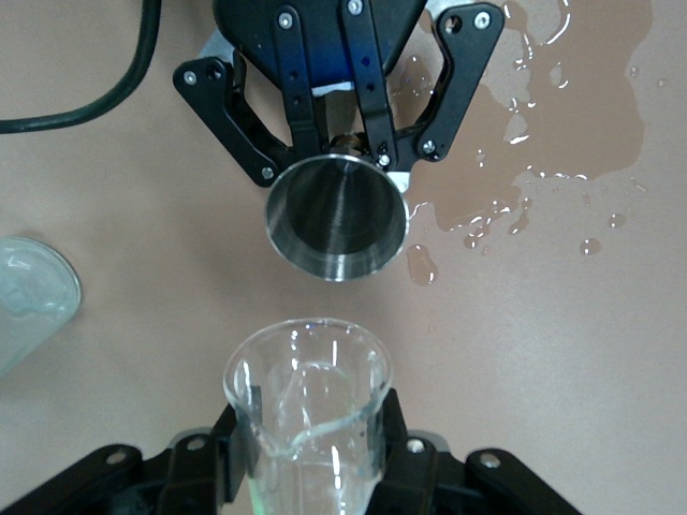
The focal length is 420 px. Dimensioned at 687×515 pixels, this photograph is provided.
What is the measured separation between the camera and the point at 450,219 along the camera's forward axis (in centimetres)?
26.7

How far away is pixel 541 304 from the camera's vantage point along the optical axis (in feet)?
0.953

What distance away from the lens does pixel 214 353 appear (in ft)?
1.038

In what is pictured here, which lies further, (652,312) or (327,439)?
(652,312)

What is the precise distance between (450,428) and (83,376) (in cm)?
30.0

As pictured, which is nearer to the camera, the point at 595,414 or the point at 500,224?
the point at 500,224

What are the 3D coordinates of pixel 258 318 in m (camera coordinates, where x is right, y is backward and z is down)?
(-0.064, -0.302, 0.043)

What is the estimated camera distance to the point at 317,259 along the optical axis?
15.4cm

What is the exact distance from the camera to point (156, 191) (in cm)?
26.6

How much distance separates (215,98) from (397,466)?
144 millimetres

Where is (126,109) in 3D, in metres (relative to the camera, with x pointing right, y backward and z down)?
(-0.131, -0.245, -0.089)

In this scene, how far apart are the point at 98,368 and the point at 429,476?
1.027 ft

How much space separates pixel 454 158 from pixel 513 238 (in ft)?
0.223

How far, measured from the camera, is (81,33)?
0.753ft

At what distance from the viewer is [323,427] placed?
0.127 m

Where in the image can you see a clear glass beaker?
[308,413]

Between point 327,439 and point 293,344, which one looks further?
point 293,344

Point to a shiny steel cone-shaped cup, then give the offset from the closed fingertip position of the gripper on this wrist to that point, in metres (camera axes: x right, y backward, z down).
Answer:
[337, 218], offset (0.008, 0.016, -0.074)

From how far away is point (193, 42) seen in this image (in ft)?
0.753
